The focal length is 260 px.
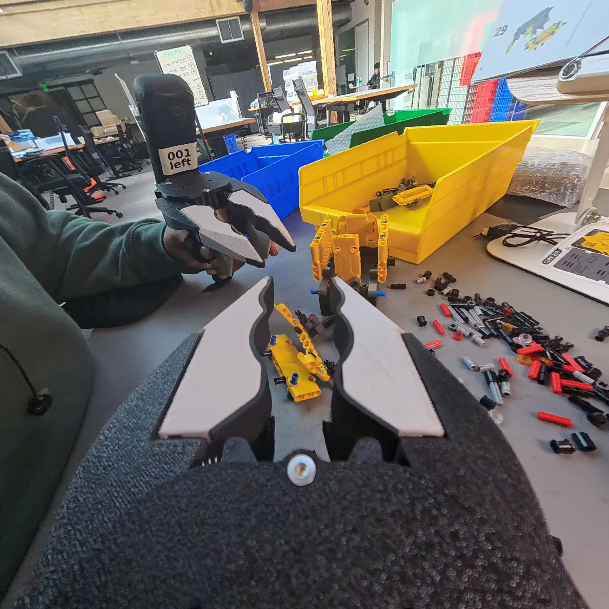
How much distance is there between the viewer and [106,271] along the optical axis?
326mm

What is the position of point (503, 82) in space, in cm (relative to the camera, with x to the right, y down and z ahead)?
(280.7, -313.0, 361.0)

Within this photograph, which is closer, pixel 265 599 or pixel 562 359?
pixel 265 599

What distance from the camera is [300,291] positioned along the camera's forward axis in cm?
31.7

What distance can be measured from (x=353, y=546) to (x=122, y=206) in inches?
185.87

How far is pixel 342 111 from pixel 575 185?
12.104ft

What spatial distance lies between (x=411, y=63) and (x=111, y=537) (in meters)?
6.485

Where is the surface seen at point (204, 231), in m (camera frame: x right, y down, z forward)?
(-0.085, -0.062, 0.218)

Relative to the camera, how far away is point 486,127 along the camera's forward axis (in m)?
0.406

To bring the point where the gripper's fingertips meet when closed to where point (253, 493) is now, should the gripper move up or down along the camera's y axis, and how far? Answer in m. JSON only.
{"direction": "down", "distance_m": 0.050}

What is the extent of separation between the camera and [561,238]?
29.7 cm

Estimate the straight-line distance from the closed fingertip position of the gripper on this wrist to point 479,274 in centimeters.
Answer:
23.8

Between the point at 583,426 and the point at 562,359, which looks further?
the point at 562,359

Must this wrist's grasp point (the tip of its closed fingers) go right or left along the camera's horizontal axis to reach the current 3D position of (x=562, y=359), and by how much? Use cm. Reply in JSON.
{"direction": "right", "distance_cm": 19.1}

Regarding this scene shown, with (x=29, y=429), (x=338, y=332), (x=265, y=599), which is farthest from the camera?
(x=29, y=429)

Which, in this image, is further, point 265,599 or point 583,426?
point 583,426

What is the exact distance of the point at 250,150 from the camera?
654mm

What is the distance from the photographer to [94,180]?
4.001 meters

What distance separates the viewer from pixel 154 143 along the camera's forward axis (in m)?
0.235

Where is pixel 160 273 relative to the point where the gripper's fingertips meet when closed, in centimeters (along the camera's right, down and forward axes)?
(-19.0, -2.7, 18.6)

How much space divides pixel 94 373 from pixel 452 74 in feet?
19.738

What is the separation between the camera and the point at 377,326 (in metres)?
0.097

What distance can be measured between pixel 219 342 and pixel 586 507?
0.201m

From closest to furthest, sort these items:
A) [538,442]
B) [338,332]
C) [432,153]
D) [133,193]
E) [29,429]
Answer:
[338,332]
[538,442]
[29,429]
[432,153]
[133,193]

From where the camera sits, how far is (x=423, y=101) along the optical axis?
4.719 meters

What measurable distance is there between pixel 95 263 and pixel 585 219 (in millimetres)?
593

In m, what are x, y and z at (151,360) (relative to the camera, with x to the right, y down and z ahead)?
(-0.158, 0.058, 0.264)
